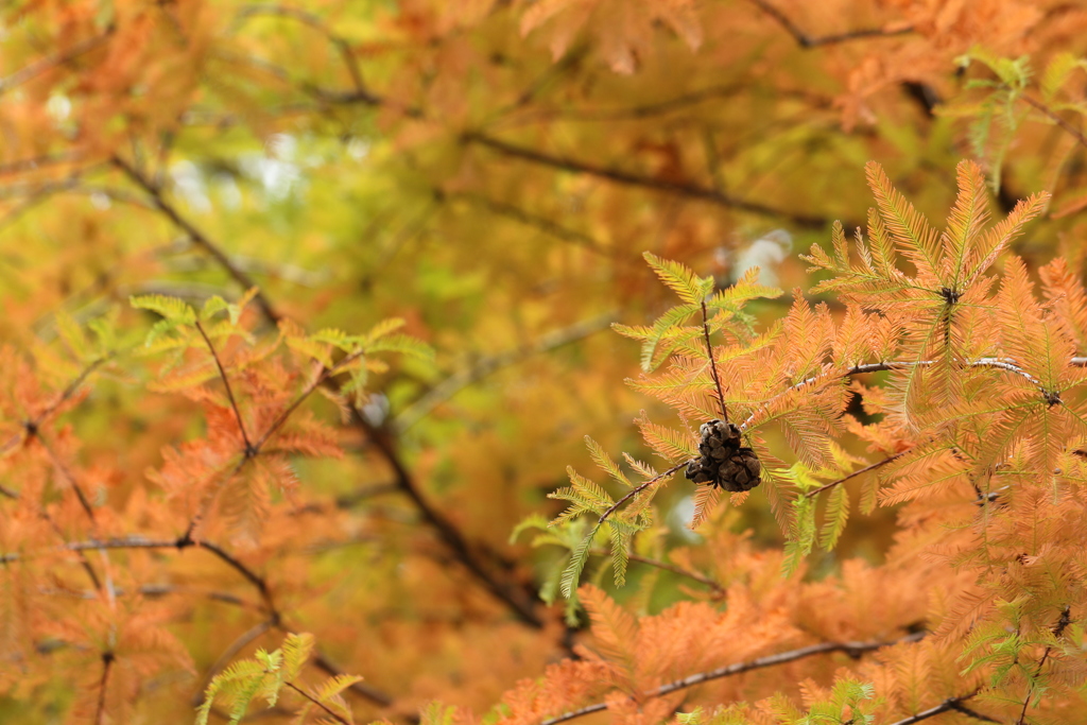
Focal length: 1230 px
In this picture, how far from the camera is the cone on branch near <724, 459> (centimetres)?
Depth: 38.5 cm.
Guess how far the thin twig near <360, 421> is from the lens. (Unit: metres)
Somewhere near 0.731 m.
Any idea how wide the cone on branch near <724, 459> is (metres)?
Approximately 0.018 m.
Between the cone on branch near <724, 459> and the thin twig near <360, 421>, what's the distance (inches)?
Best guess: 15.1 in.
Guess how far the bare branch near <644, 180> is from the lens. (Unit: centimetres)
Roughly 70.8 cm from the viewpoint.
